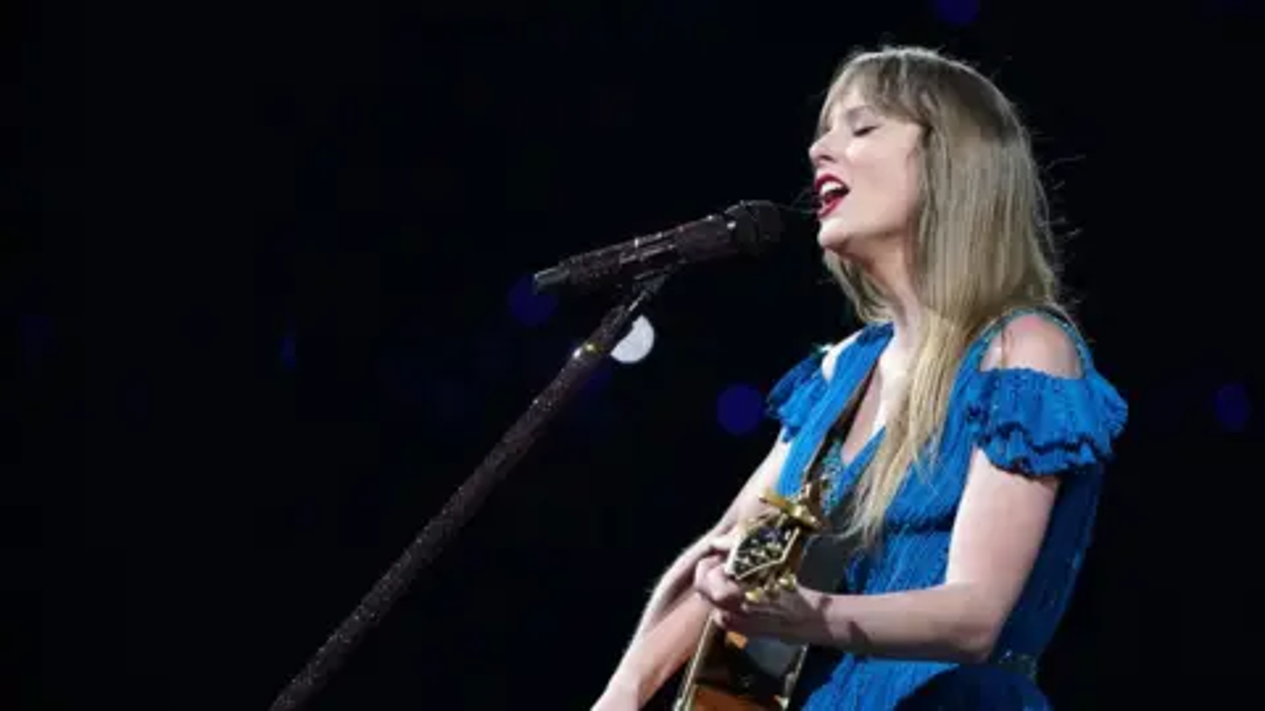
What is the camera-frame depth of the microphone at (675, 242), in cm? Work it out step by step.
Edge pixels: (536, 291), (785, 211)
Real span across the view: about 26.1 cm
Apparent span = sqrt((785 - 536)^2 + (291 - 211)^2) = 262 px
Focal length: about 12370 px
Depth = focal length * real span / apparent span = 12370 * 26.1 / 262 = 1232.3 cm
